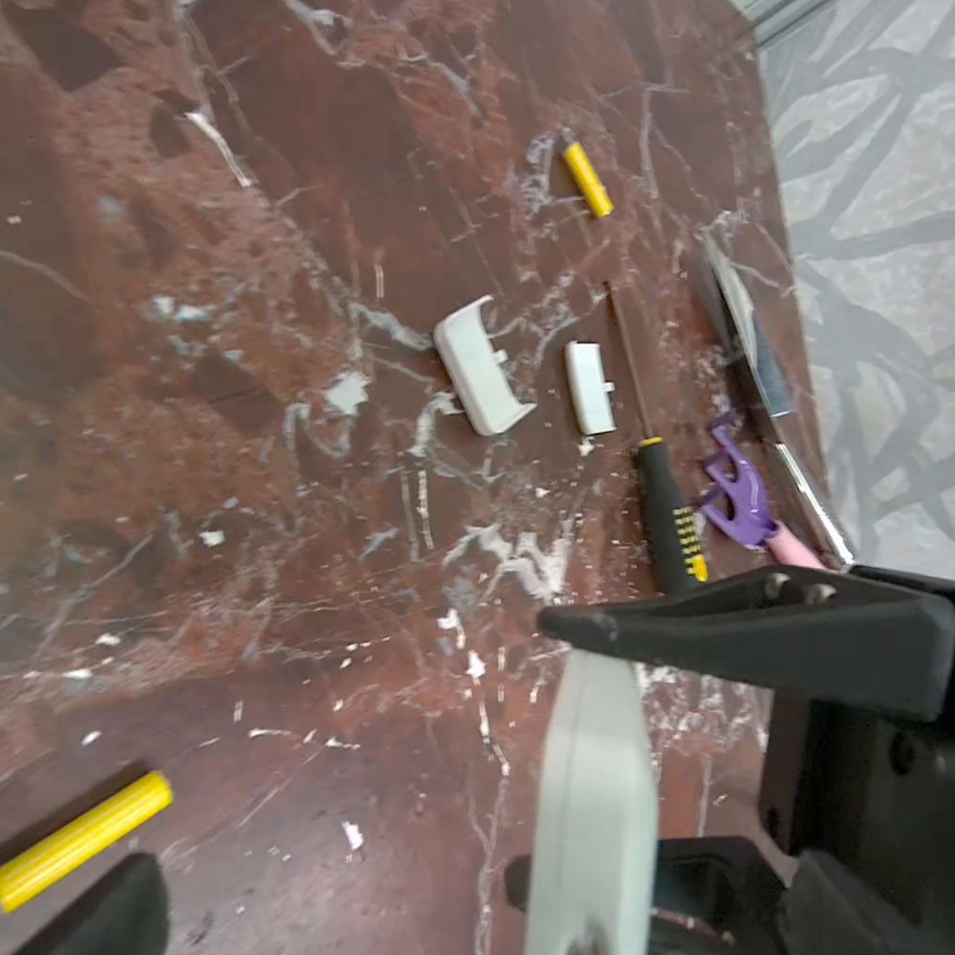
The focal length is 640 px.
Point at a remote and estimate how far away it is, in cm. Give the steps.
Position in the image: (597, 849)
Edges: (529, 872), (653, 882)
Apparent size = sqrt((653 - 529)**2 + (882 - 872)**2) = 124 px
Real size ~ 1.7 cm
Depth = focal length * real size / apparent size = 640 * 1.7 / 124 = 8.8 cm
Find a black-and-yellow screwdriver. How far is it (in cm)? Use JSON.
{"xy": [668, 513], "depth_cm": 38.4}
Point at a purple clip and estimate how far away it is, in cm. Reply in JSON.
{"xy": [738, 494], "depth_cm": 48.2}
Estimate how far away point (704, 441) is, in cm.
46.7
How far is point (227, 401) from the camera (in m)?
0.219
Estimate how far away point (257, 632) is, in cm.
21.8
